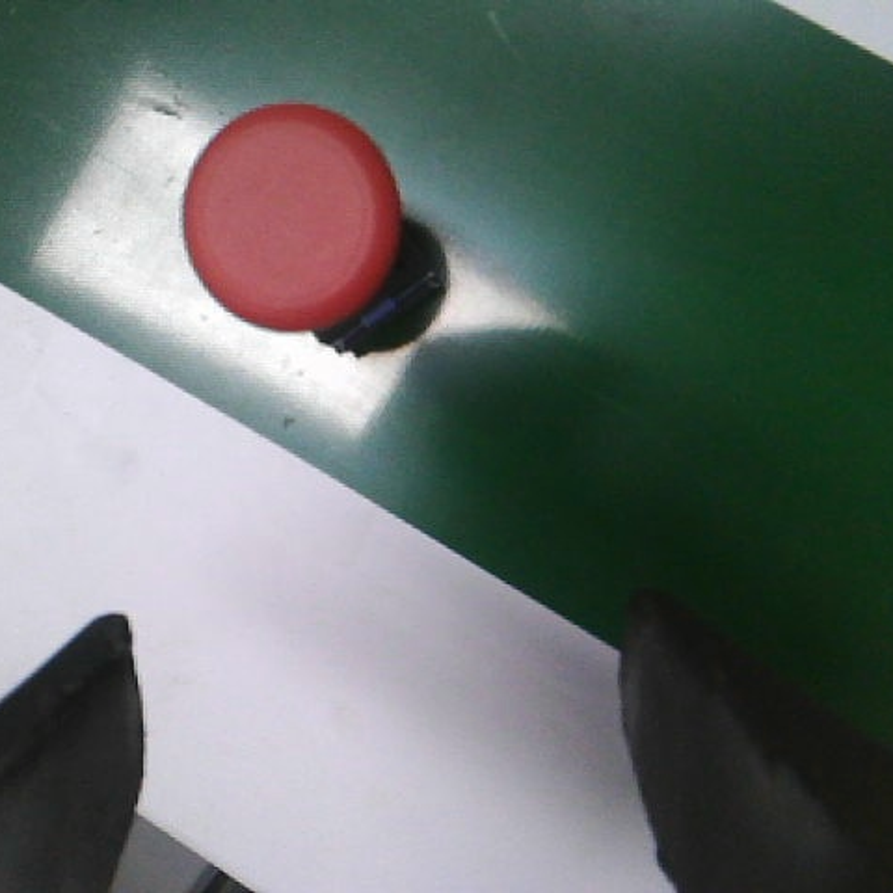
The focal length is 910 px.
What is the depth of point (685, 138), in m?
0.21
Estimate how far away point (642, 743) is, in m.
0.11
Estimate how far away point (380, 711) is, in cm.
30.2
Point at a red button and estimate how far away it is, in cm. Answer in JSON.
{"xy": [291, 194], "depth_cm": 10.6}
